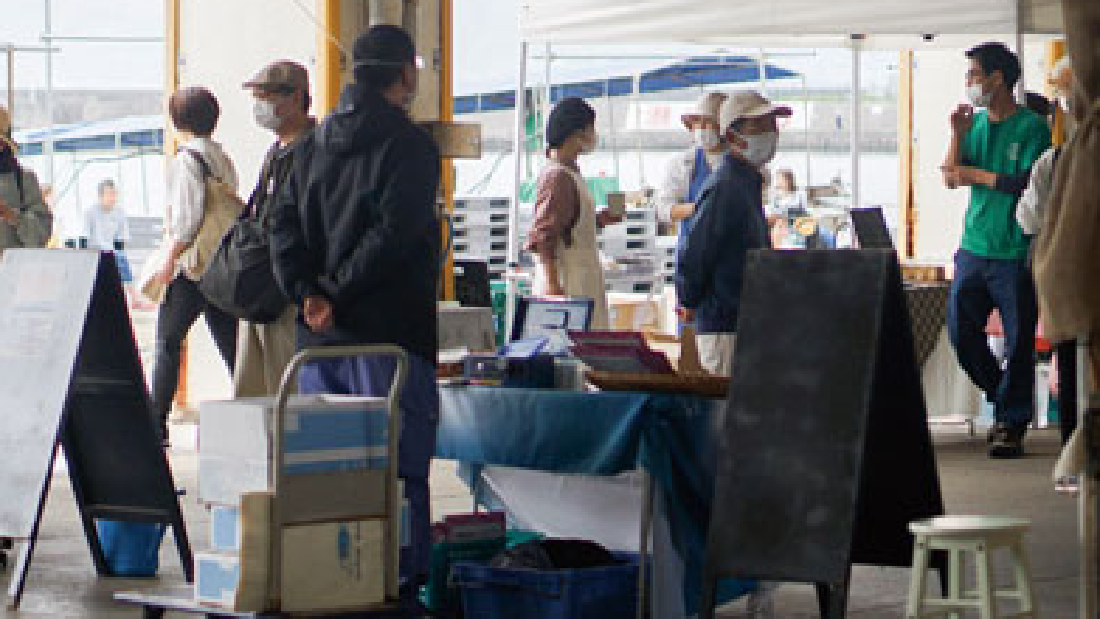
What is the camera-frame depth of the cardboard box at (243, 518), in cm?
733.6
